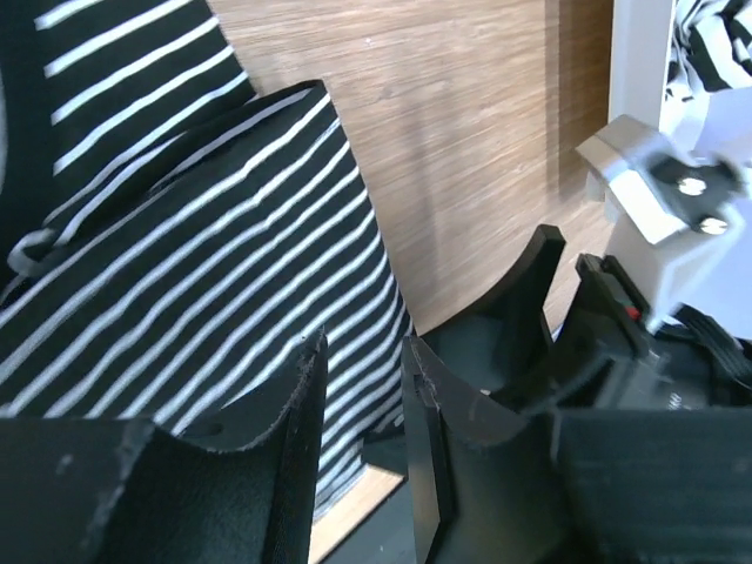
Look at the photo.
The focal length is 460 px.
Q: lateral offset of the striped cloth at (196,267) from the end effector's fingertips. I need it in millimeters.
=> Left by 57 mm.
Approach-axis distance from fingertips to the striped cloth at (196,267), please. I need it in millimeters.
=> 22 mm.
